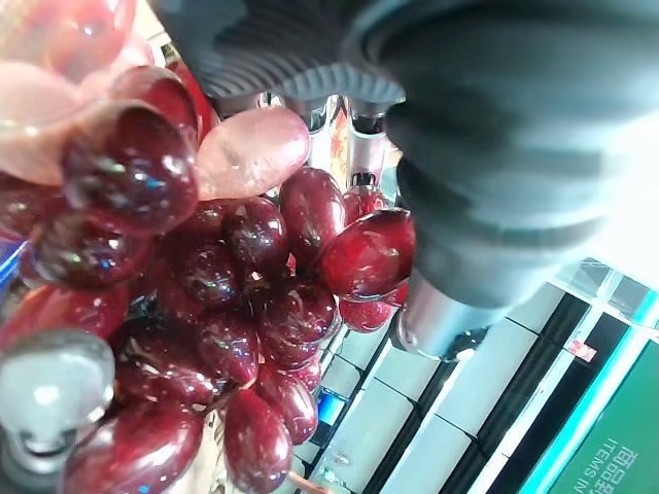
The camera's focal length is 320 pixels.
Checking: how far is the spot at pixel (30, 279) from my camera right now? Measure in metres. No need to be exact.

0.09

depth from camera for the spot at pixel (97, 193)
Measure in metres. No need to be exact.

0.08

Is the spot at pixel (135, 397) or the spot at pixel (427, 276) the nearer one?

spot at pixel (427, 276)

